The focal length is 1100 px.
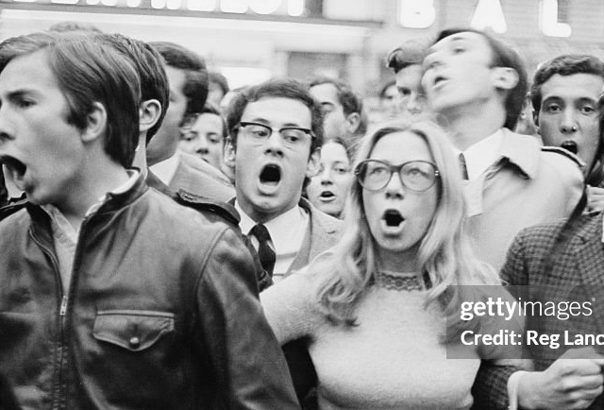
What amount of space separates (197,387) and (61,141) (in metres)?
0.63

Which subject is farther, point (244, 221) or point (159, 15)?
point (159, 15)

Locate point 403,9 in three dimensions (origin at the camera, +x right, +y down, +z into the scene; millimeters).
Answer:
(2570, -4937, 27743)

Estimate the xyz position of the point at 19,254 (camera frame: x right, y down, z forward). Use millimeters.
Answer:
(-633, 111, 2492)

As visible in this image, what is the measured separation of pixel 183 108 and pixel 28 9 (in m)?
22.0

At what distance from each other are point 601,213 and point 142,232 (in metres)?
1.27

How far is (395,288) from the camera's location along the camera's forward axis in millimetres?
2959

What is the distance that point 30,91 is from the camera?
247 cm

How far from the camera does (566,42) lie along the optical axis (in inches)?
1044

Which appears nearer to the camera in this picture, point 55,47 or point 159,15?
point 55,47

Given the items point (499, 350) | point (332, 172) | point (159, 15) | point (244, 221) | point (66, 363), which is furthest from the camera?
point (159, 15)

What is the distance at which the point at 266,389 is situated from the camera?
2437 mm

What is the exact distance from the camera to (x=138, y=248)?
95.5 inches

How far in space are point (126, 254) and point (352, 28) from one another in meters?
25.0

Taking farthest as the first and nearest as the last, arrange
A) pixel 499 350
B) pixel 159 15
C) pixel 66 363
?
pixel 159 15, pixel 499 350, pixel 66 363

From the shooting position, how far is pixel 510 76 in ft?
12.7

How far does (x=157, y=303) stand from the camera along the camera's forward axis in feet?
7.84

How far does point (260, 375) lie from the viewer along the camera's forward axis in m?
2.43

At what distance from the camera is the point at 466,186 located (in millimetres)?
3601

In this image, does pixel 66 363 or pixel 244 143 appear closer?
pixel 66 363

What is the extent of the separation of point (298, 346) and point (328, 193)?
2.32 m

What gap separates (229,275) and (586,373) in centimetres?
92

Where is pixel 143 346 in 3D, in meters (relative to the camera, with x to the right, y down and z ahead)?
(-0.34, 0.30, 2.35)
